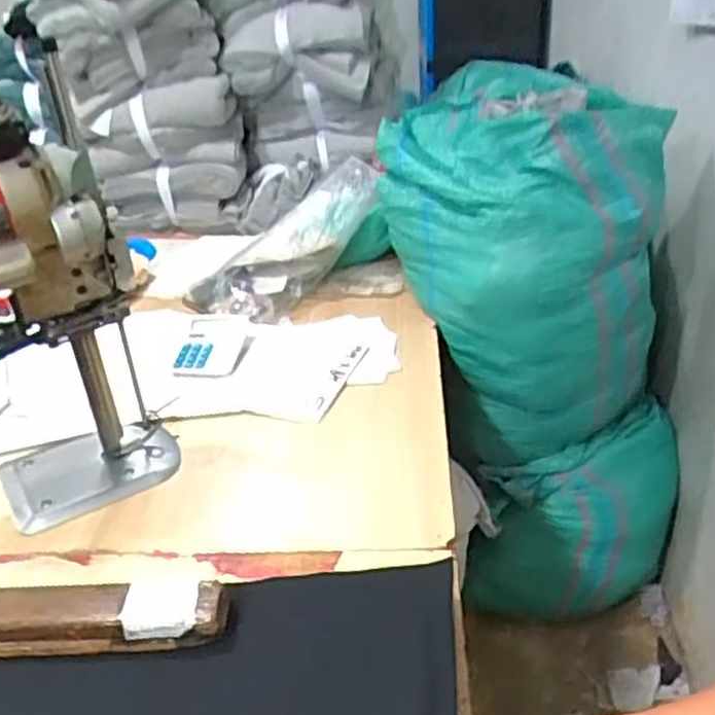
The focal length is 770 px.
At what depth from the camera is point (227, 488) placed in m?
1.227

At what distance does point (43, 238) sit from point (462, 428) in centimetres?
92.2

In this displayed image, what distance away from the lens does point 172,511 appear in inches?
45.97

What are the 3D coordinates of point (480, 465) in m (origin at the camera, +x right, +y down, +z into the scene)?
(0.264, 0.231, 1.650)

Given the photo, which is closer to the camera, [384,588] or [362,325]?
[384,588]

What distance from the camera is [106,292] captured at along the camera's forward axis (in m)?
1.056

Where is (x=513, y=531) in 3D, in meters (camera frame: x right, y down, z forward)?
(0.350, 0.389, 1.725)

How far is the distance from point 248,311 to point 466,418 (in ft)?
1.665

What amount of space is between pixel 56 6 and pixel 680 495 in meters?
1.893

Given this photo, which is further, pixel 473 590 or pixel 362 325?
pixel 473 590

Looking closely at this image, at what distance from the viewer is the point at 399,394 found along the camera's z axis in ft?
4.440

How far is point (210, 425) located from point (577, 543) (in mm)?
933

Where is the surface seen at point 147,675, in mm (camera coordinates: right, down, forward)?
(-228, 346, 836)

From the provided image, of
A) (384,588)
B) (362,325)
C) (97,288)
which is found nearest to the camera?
(384,588)

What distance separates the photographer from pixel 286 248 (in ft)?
5.619

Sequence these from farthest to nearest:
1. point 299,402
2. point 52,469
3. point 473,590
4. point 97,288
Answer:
point 473,590 > point 299,402 > point 52,469 > point 97,288

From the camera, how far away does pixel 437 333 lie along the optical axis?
4.927 feet

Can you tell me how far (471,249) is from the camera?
1376 millimetres

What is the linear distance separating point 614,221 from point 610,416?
1.616 ft

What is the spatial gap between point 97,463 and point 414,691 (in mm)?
604

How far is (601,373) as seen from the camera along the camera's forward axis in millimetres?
1565

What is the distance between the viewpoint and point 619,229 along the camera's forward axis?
4.522 ft

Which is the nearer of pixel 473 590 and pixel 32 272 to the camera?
pixel 32 272
